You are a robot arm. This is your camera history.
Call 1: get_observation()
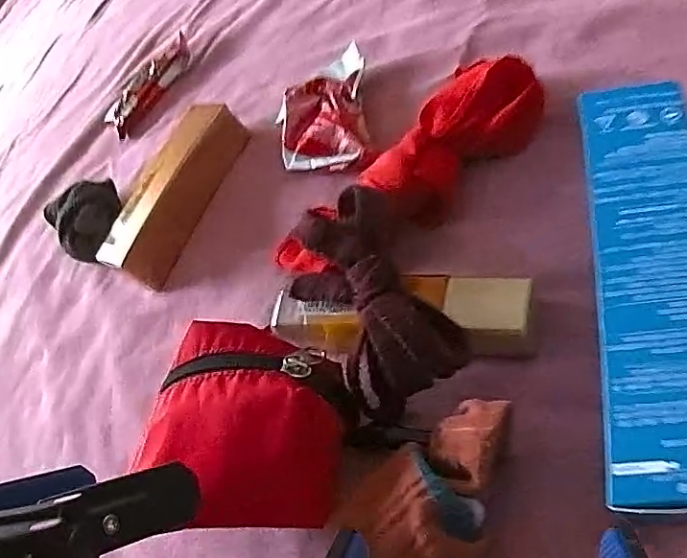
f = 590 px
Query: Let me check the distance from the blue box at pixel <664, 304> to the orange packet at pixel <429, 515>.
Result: roughly 0.108 metres
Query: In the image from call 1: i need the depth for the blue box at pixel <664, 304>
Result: roughly 0.173 metres
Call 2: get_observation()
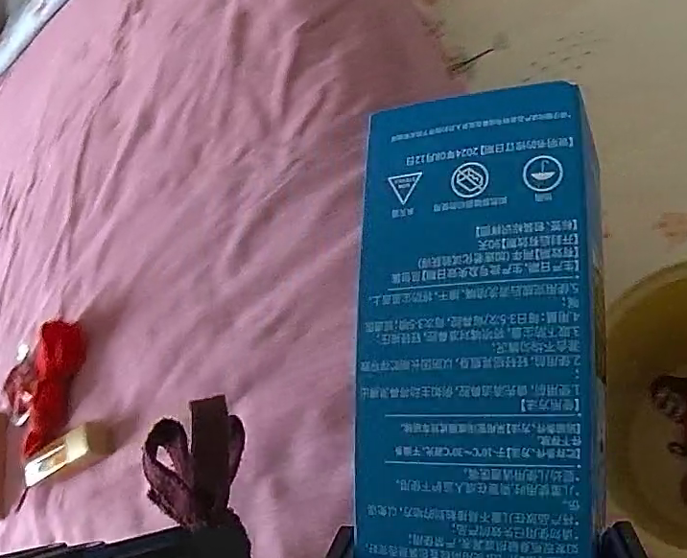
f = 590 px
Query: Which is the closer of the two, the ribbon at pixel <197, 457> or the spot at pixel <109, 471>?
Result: the ribbon at pixel <197, 457>
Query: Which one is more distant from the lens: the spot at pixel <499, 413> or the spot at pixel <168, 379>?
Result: the spot at pixel <168, 379>
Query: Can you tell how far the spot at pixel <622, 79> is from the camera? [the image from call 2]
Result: roughly 0.886 metres
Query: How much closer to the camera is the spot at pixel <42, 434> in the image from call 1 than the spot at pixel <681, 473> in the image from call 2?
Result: 0.228 metres
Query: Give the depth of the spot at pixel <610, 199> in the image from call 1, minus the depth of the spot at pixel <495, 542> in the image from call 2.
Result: 0.112 metres
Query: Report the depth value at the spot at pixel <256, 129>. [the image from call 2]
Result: roughly 0.481 metres
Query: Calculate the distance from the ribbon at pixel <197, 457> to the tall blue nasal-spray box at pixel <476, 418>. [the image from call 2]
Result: roughly 0.127 metres
